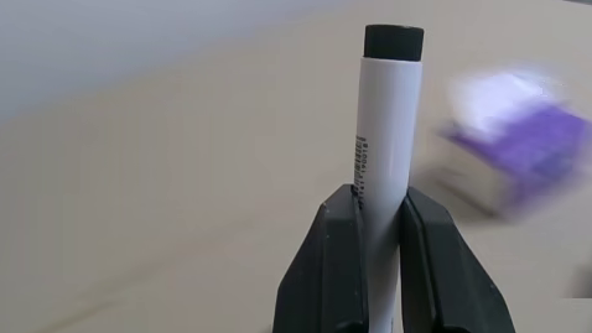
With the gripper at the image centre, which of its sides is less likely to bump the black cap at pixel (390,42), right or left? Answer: Left.
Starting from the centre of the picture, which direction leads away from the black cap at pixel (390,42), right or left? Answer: Left.
